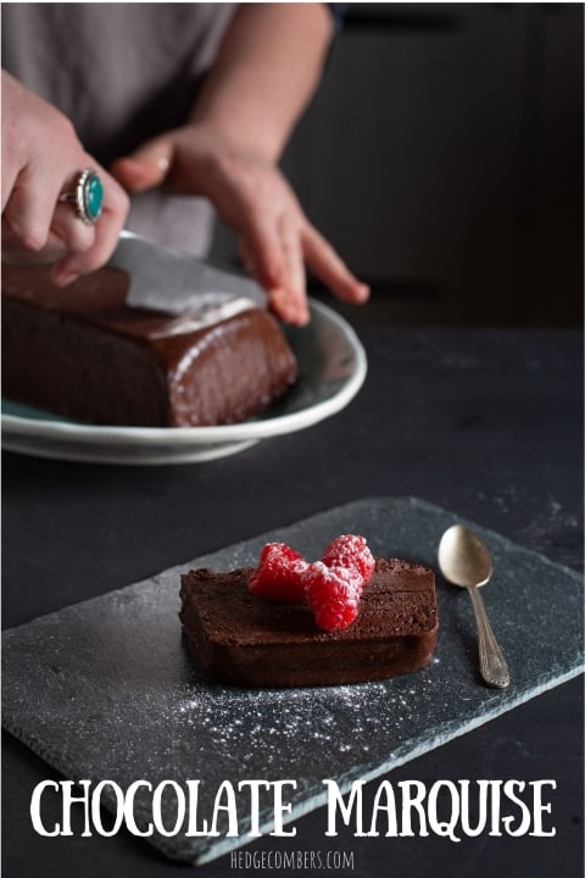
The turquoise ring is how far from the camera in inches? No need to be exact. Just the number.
33
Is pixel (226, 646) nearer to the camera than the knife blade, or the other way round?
pixel (226, 646)
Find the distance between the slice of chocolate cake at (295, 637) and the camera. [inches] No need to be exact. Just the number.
27
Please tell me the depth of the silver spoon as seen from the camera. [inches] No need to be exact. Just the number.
30
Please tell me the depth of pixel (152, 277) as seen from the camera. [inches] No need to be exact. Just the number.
37
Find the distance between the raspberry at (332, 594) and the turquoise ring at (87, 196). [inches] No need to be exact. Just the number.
9
